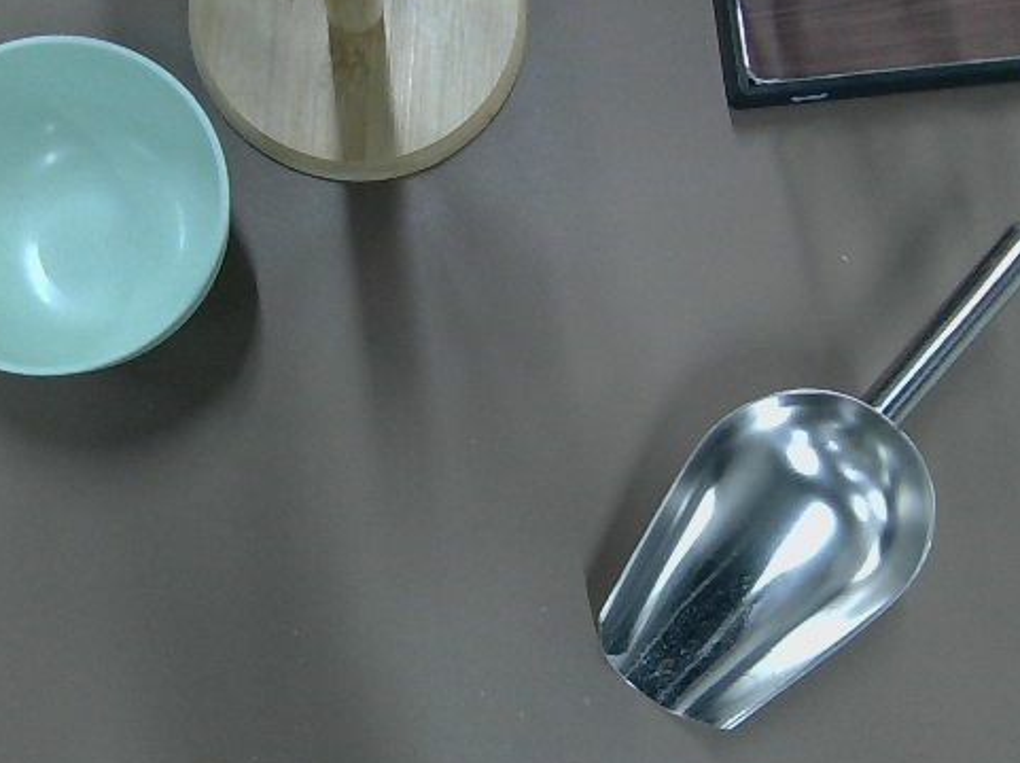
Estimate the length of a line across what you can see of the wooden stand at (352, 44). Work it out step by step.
True size ≈ 14.5 cm
Edges: (194, 44), (522, 44)
Apparent size = 522 − 194 = 328 px
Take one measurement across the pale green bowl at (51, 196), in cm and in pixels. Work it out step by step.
True size ≈ 13.2 cm
Edges: (51, 37), (51, 374)
Apparent size = 374 − 37 = 337 px
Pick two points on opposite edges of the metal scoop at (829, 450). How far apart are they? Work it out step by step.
True size ≈ 8.4 cm
Edges: (774, 395), (928, 549)
Apparent size = √((928 − 774)² + (549 − 395)²) = 218 px
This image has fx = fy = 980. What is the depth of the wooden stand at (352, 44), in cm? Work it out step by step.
Distance from the camera = focal length × true size / apparent size = 980 × 14.5 / 328 = 43.3 cm
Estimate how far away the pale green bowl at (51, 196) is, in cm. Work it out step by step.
Distance from the camera = focal length × true size / apparent size = 980 × 13.2 / 337 = 38.4 cm
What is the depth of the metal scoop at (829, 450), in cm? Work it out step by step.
Distance from the camera = focal length × true size / apparent size = 980 × 8.4 / 218 = 37.8 cm
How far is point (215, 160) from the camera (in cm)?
38.0
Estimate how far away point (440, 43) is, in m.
0.431
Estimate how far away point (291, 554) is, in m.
0.418
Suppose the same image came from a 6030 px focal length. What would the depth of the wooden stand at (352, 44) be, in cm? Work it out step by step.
Distance from the camera = focal length × true size / apparent size = 6030 × 14.5 / 328 = 266.6 cm
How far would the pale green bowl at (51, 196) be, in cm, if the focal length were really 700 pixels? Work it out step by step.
Distance from the camera = focal length × true size / apparent size = 700 × 13.2 / 337 = 27.4 cm
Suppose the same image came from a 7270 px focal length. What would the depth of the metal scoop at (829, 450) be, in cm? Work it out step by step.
Distance from the camera = focal length × true size / apparent size = 7270 × 8.4 / 218 = 280.1 cm
